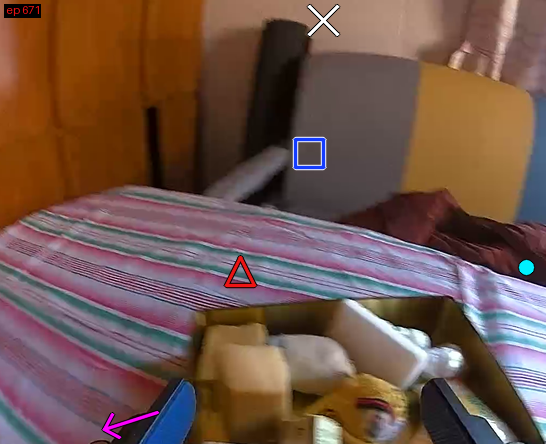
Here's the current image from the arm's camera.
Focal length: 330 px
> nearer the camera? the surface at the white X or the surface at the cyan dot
The nearer one is the surface at the cyan dot.
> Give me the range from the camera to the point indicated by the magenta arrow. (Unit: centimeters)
The camera is 23.0 cm from the point indicated by the magenta arrow.
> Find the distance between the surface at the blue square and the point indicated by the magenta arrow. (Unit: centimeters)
That's roughly 96.1 cm.
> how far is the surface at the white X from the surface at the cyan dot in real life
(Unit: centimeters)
Approximately 111.0 cm.
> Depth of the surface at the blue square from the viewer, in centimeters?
106.2 cm from the camera.
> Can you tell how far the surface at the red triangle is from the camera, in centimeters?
I'd estimate 45.0 cm.
